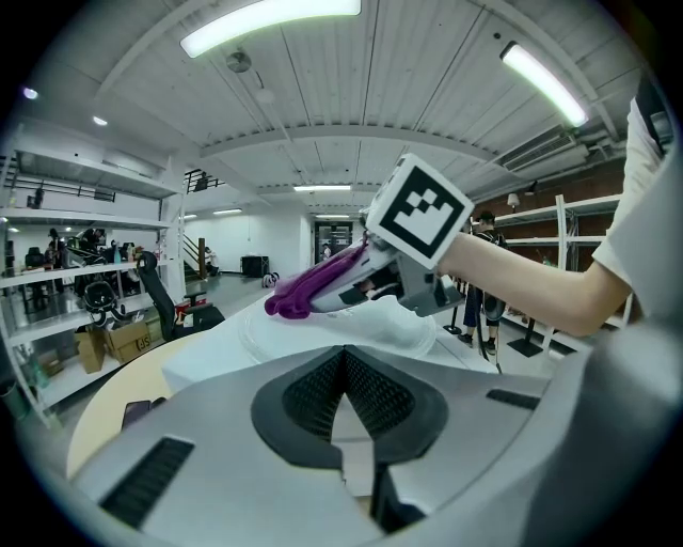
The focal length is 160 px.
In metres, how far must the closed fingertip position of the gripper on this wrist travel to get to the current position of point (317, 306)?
0.09

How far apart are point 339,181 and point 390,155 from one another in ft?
5.13

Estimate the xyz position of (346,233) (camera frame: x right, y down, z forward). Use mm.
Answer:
(129, -1116, 4999)

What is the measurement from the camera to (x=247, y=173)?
3062 millimetres

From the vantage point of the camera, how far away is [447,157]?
7.504ft

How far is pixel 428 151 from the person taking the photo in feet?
7.30

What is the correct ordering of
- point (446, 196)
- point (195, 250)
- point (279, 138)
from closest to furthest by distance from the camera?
point (446, 196)
point (279, 138)
point (195, 250)

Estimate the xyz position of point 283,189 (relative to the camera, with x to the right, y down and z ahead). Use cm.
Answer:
(-158.0, -212.9, 394.1)

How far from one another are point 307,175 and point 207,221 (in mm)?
4264

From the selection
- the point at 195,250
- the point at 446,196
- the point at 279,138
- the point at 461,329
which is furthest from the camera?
the point at 195,250

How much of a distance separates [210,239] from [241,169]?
3.37 meters

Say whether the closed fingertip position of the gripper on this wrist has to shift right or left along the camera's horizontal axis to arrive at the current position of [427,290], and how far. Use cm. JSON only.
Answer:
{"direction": "right", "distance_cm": 6.9}

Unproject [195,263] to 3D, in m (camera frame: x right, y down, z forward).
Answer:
(-4.875, -0.181, 4.288)

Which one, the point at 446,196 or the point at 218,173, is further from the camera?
the point at 218,173

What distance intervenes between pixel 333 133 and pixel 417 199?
249.4 cm

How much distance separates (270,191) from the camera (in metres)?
3.94

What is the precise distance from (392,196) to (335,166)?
3.59m

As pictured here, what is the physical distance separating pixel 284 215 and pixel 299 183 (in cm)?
126.2

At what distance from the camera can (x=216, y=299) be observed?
10.107 ft

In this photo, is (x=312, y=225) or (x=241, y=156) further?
(x=312, y=225)

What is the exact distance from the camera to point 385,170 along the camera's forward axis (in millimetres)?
3112

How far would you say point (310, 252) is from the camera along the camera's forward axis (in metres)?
5.10

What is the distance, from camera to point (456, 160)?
230.7 cm

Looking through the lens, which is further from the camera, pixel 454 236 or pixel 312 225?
pixel 312 225

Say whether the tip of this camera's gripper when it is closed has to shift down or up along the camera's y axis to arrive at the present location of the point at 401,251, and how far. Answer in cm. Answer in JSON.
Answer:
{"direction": "up", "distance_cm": 6.7}

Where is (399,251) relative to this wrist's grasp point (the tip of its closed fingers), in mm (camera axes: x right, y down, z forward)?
(38, -67, 16)

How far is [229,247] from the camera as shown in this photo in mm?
4873
